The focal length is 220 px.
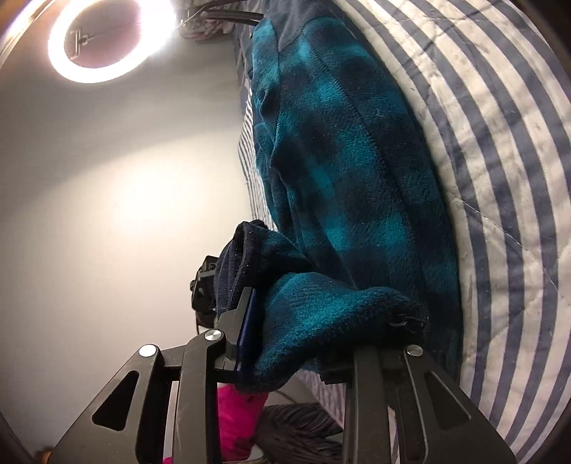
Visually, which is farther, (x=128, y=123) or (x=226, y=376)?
(x=128, y=123)

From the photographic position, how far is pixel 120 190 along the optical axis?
0.549 m

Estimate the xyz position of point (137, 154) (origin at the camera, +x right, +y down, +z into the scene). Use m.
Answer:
(-0.476, -0.295, 0.576)

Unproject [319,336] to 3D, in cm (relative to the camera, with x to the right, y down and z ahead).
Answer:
(1.3, 3.2, 7.2)

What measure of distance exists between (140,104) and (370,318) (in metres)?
0.948

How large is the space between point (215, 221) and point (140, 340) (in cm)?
43.7

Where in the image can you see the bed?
(500, 178)

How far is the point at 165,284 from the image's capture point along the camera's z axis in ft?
1.870

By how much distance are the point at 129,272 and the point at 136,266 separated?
31 mm

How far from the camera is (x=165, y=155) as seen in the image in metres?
0.607

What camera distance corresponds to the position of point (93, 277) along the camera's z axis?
1.610 ft

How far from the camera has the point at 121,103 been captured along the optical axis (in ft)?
1.840

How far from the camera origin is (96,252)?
0.504 m

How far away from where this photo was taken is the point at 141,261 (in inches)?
21.80

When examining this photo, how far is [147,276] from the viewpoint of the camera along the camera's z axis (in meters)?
0.554

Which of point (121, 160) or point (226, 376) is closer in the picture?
point (226, 376)

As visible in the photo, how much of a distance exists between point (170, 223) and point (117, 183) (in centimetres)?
23.9
